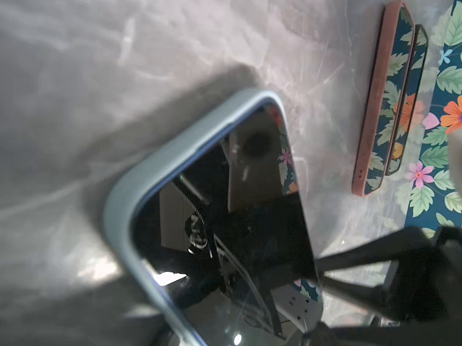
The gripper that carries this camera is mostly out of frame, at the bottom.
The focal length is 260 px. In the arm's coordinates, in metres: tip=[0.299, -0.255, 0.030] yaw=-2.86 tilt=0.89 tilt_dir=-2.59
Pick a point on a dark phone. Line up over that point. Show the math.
Dark phone: pixel (231, 235)
Spot straight below the gripper: (231, 331)
Error right in the picture ≈ 0.003 m
Error up in the picture ≈ 0.035 m
Picture right, in the arm's axes = (cos(yaw), sin(yaw)) = (cos(-2.86), sin(-2.86)) = (-0.961, -0.278)
Picture up, in the arm's axes = (-sin(yaw), cos(yaw)) = (0.278, -0.961)
Move = error right × picture right + error up × picture up = 0.003 × (-0.961, -0.278) + 0.035 × (0.278, -0.961) = (0.007, -0.034) m
Goal = tip + move = (0.299, -0.255) + (0.007, -0.034) = (0.306, -0.289) m
Distance to move = √(0.007² + (-0.034)²) = 0.035 m
Already lined up (within 0.02 m)? 0.035 ≥ 0.02, so no
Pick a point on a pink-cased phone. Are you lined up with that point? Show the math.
Pink-cased phone: pixel (373, 106)
Spot straight below the gripper: (231, 331)
Error right in the picture ≈ 0.180 m
Error up in the picture ≈ 0.080 m
Picture right, in the arm's axes = (cos(yaw), sin(yaw)) = (cos(-2.86), sin(-2.86)) = (-0.961, -0.278)
Picture up, in the arm's axes = (-sin(yaw), cos(yaw)) = (0.278, -0.961)
Move = error right × picture right + error up × picture up = 0.180 × (-0.961, -0.278) + 0.080 × (0.278, -0.961) = (-0.151, -0.127) m
Goal = tip + move = (0.299, -0.255) + (-0.151, -0.127) = (0.148, -0.382) m
Distance to move = √((-0.151)² + (-0.127)²) = 0.197 m
Lined up (within 0.02 m)? 0.197 ≥ 0.02, so no
